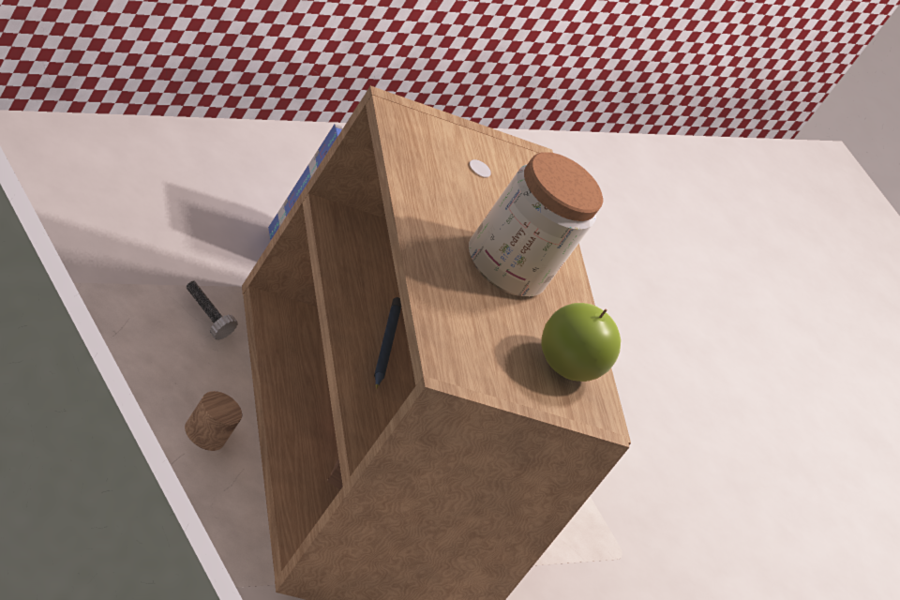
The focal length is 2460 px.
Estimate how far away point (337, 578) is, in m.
2.29
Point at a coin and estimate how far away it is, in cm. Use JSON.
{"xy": [479, 169], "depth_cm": 242.6}
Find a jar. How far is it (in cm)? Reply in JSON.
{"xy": [535, 224], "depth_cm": 224.8}
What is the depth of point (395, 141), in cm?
238.9
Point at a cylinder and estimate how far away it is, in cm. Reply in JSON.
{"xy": [213, 421], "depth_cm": 236.4}
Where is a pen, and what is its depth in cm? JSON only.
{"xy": [387, 341], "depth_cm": 237.7}
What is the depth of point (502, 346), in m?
2.24
